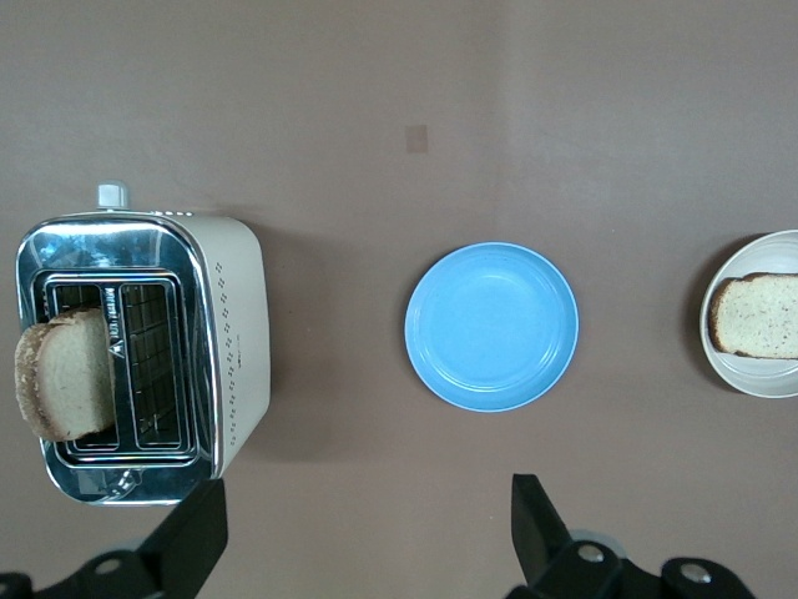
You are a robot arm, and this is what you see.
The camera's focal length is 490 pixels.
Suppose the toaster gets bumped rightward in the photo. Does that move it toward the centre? Yes.
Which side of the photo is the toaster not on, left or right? Right.
